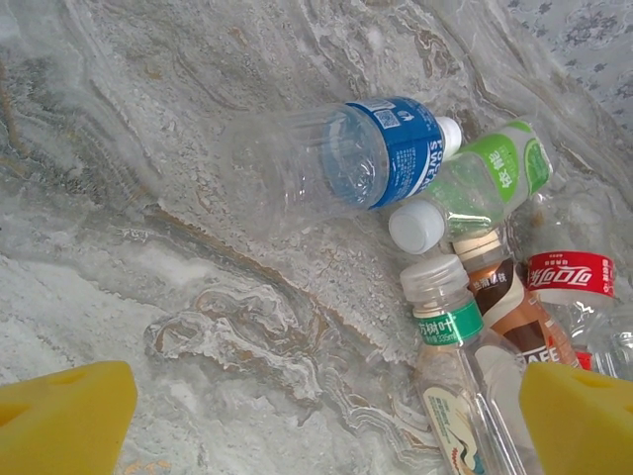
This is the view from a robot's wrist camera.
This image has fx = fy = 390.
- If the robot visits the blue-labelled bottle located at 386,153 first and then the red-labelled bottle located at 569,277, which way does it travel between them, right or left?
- right
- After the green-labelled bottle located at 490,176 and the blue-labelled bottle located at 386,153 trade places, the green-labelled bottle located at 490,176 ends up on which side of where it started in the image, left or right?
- left
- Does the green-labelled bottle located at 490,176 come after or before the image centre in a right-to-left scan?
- before
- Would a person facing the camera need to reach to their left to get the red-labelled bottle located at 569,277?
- yes
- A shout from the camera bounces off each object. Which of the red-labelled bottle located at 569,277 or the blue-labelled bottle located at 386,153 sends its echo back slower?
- the red-labelled bottle
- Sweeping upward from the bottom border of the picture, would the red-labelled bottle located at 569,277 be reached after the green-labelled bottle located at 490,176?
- no
